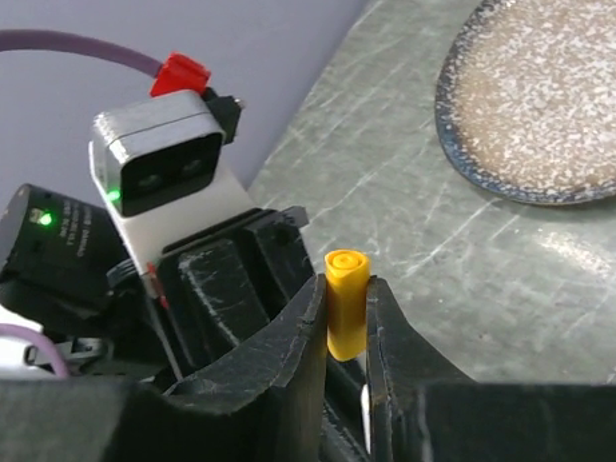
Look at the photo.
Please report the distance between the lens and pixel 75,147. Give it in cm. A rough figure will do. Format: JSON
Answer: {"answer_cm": 63}
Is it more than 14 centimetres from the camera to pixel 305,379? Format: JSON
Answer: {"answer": false}
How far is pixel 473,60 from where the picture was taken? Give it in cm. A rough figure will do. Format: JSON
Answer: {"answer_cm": 51}
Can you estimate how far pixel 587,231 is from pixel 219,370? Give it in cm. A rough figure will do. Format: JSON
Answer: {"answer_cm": 38}
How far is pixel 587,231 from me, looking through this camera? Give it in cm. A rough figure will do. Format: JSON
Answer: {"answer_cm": 39}
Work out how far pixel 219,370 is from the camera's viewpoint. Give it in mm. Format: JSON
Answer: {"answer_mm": 86}
